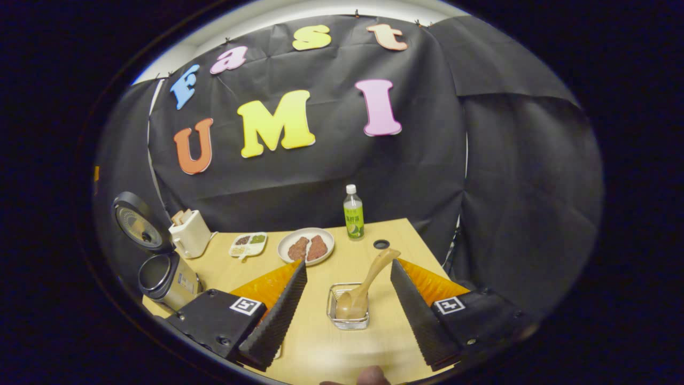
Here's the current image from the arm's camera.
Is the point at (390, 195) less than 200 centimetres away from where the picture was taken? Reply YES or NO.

YES.

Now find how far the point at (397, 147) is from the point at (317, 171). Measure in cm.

36.5

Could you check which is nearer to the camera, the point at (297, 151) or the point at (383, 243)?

point at (383, 243)

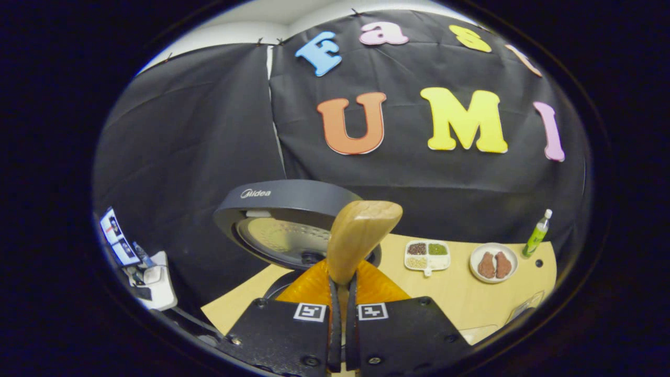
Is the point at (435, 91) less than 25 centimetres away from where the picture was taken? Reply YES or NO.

NO.

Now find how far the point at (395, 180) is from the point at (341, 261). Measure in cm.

62.6

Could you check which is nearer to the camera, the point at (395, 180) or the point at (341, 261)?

point at (341, 261)

